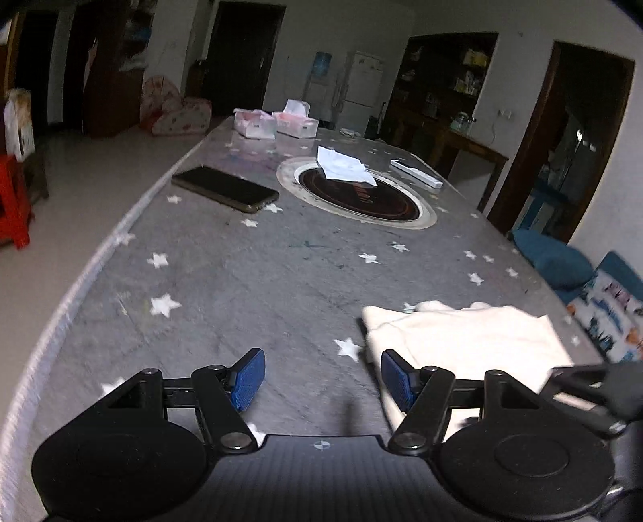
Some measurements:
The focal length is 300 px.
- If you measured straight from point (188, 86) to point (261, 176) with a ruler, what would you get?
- 411.2 cm
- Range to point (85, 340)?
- 17.4 cm
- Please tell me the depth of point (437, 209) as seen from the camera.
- 58.5 cm
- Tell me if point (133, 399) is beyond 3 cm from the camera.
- Yes
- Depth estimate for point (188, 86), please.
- 319.4 cm
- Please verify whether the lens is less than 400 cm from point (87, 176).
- Yes
